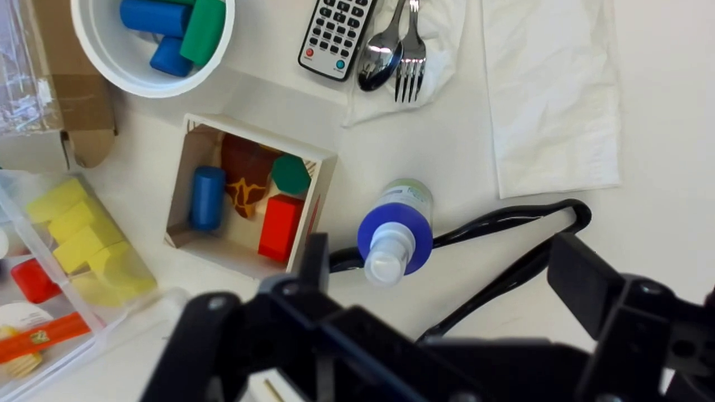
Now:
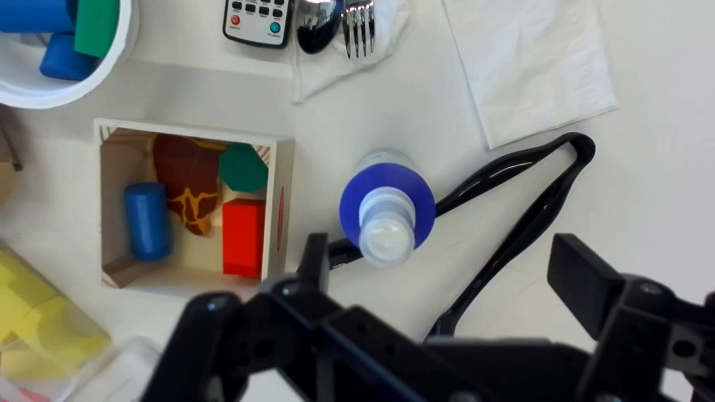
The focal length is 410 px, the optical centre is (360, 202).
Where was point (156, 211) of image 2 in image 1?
[215, 192]
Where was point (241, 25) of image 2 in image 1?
[313, 57]
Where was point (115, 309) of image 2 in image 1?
[165, 261]
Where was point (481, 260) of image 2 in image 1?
[473, 289]
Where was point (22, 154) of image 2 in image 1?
[120, 123]
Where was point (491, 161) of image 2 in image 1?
[499, 208]
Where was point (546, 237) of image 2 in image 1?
[534, 281]
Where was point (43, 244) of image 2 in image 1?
[120, 197]
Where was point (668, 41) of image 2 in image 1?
[678, 138]
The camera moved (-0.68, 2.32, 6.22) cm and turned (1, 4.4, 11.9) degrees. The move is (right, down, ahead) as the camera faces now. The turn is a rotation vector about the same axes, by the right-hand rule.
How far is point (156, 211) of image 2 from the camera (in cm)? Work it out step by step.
In image 1: (215, 192)
Lens distortion: small
With the camera's turn undone = (215, 192) rotated by (-1, -4.4, -11.9) degrees = (181, 233)
Shift in x = 181 − 156 = 25 px
Pixels from centre = 181 − 360 = -179 px
Depth = (focal length × move right − pixels from centre × move ahead) / shift = (410 × (-0.68) − (-179) × 6.22) / 25 = (-278.8 − (-1113.38)) / 25 = 834.58 / 25 = 33.4 cm
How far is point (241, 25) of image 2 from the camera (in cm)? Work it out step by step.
In image 1: (313, 57)
Lens distortion: small
With the camera's turn undone = (313, 57) rotated by (-1, -4.4, -11.9) degrees = (253, 79)
Shift in y = 79 − 25 = 54 px
Pixels from centre = 79 − 202 = -123 px
Depth = (focal length × move down − pixels from centre × move ahead) / shift = (410 × 2.32 − (-123) × 6.22) / 54 = (951.2 − (-765.06)) / 54 = 1716.26 / 54 = 31.8 cm
